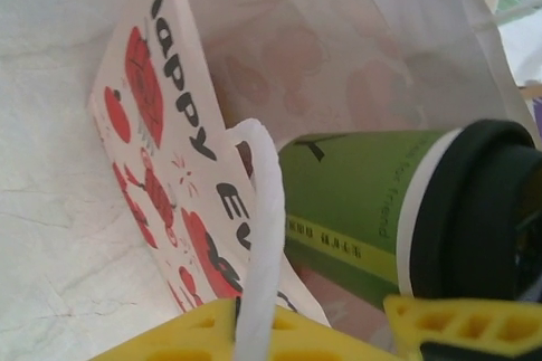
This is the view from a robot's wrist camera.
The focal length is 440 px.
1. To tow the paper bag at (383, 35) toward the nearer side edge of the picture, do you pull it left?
No.
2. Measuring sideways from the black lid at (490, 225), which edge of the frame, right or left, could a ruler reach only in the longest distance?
Left.
